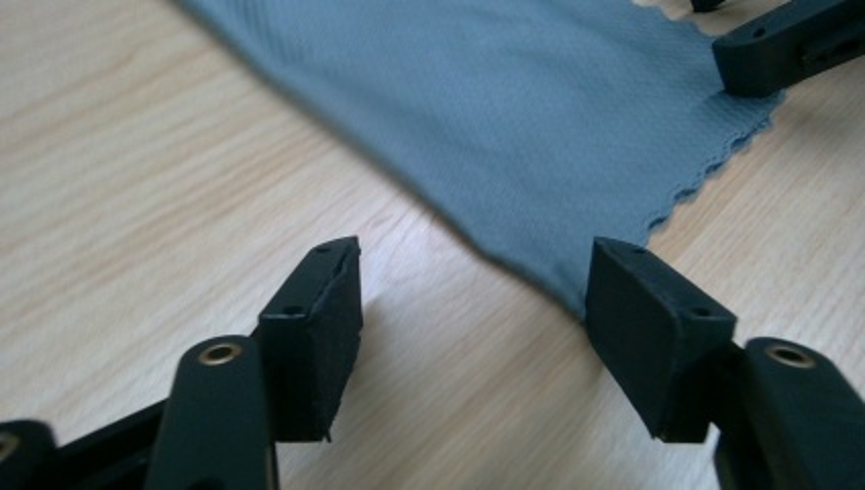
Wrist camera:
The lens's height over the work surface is 0.104 metres.
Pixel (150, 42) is 0.000 metres above the work surface.
